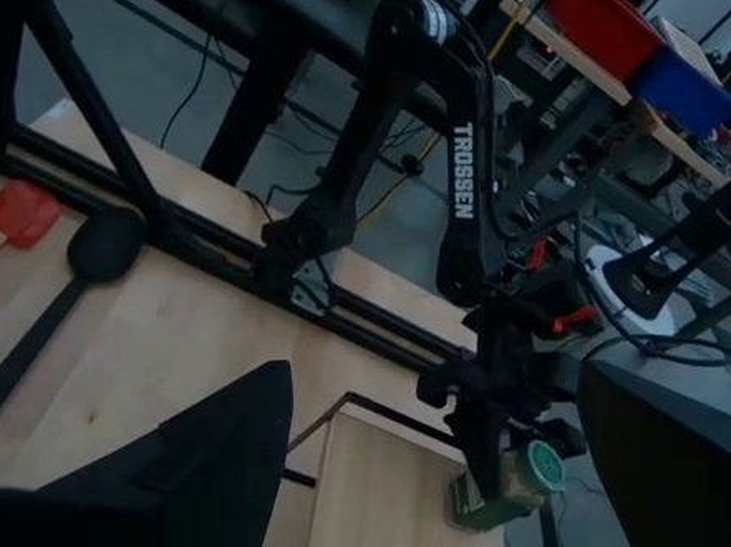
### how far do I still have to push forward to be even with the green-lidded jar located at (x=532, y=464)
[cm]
27.6 centimetres

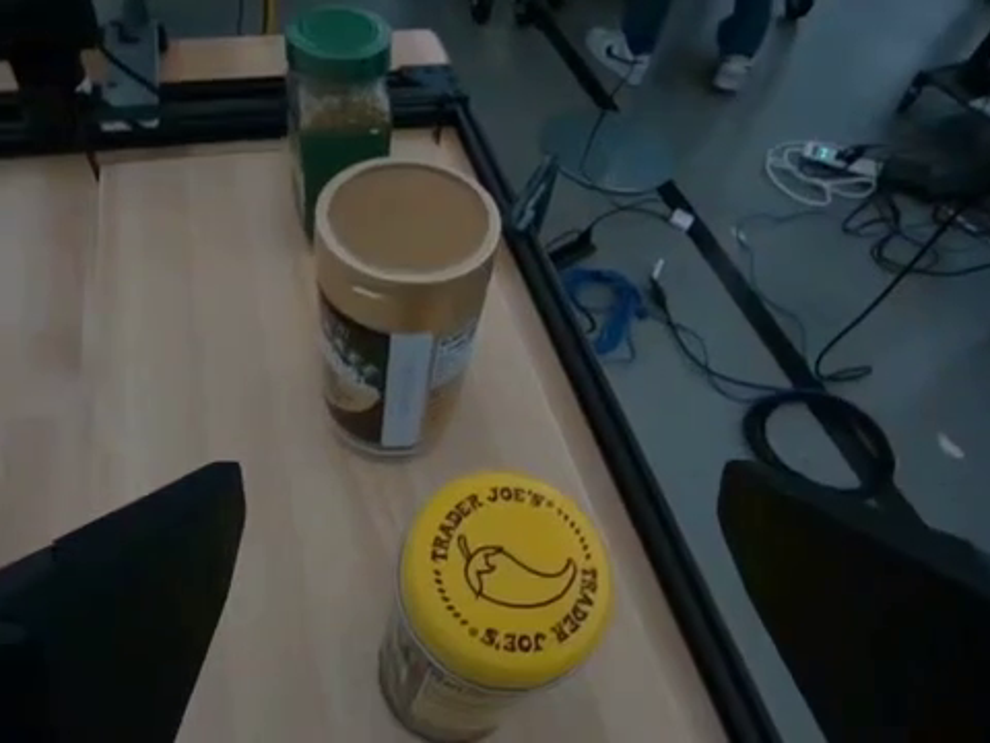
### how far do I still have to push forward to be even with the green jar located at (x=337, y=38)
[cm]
21.5 centimetres

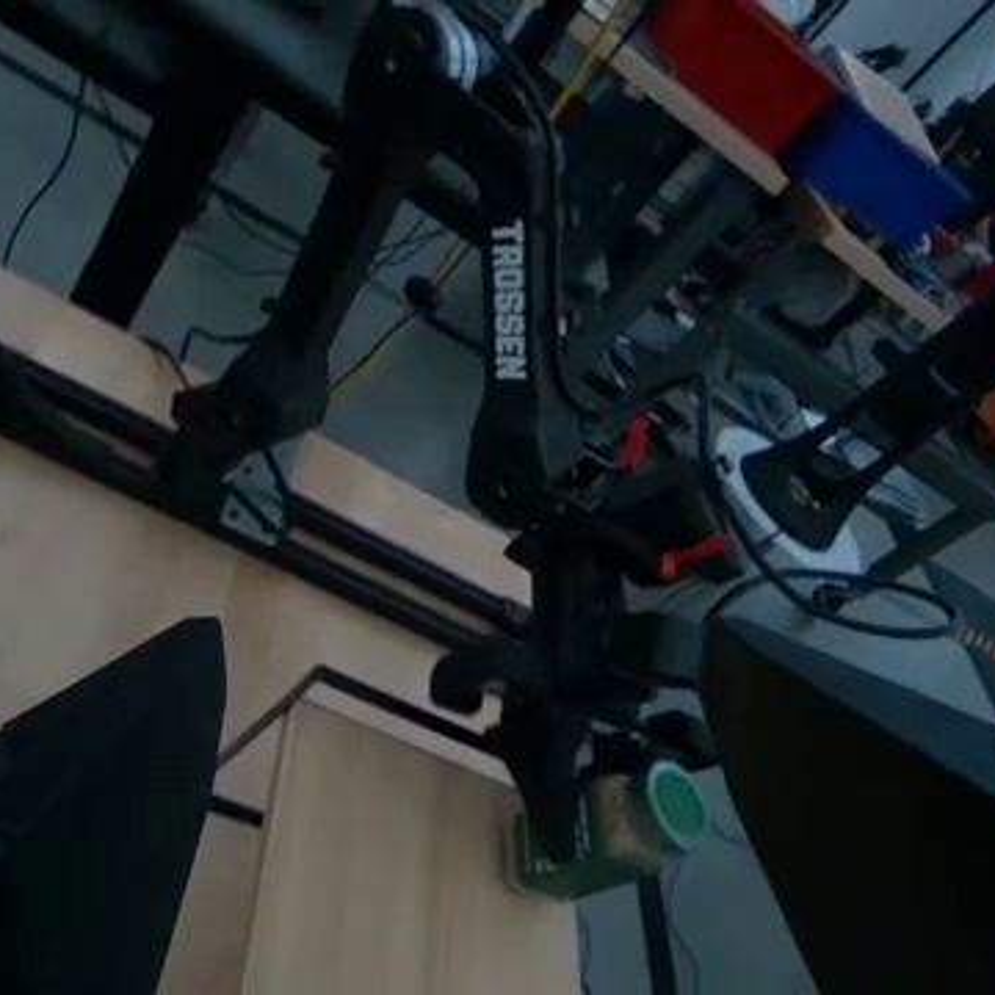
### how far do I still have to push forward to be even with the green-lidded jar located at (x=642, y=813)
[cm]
25.6 centimetres

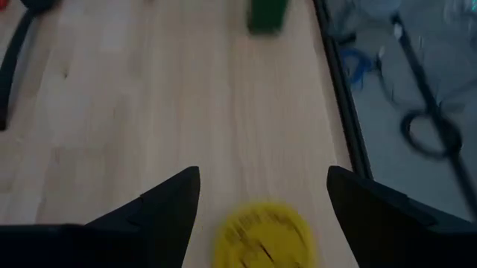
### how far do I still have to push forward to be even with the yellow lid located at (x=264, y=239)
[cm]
5.5 centimetres

